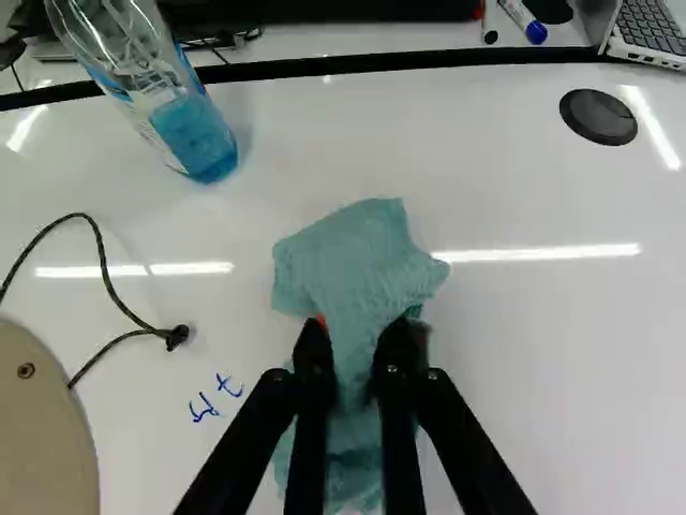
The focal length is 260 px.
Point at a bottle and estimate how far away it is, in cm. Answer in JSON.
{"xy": [199, 137], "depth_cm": 22.2}
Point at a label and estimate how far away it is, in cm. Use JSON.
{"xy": [142, 119], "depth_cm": 19.2}
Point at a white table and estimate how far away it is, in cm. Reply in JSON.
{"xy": [548, 377], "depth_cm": 19.4}
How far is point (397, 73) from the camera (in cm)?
31.8
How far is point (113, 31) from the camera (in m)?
0.152
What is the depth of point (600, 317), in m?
0.208
